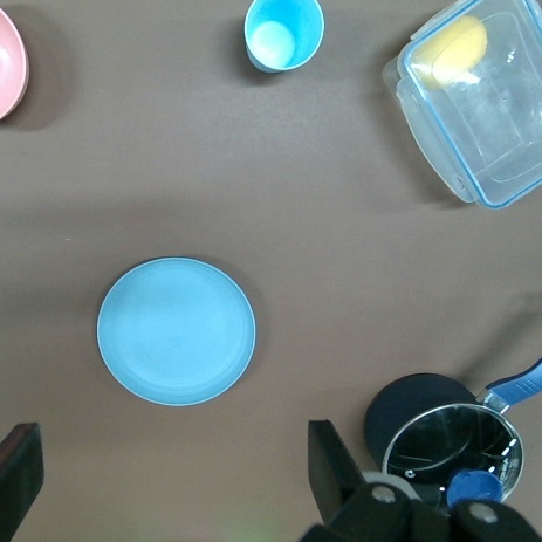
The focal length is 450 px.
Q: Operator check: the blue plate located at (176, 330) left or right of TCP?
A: Going by the photo, left.
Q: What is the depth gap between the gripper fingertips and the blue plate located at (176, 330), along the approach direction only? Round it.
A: Something like 42 cm.
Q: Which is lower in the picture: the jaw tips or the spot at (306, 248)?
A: In the picture, the jaw tips appear lower than the spot at (306, 248).
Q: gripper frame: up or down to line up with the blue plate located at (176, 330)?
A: Move the gripper down.
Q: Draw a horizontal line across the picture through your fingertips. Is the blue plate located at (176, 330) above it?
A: Yes.
